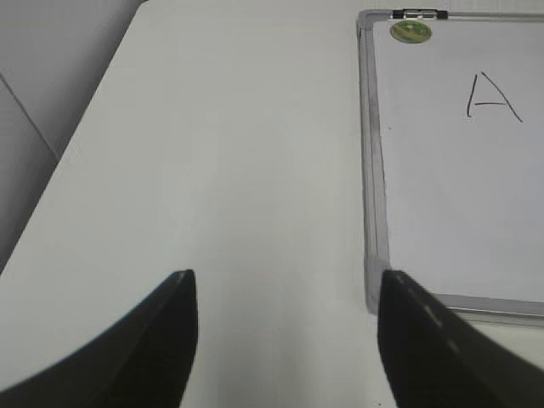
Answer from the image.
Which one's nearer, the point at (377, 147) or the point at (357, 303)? point at (357, 303)
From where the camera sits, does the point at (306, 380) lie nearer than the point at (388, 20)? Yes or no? yes
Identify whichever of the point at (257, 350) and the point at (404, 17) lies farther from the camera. point at (404, 17)
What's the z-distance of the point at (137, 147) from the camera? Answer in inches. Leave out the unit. 18.9
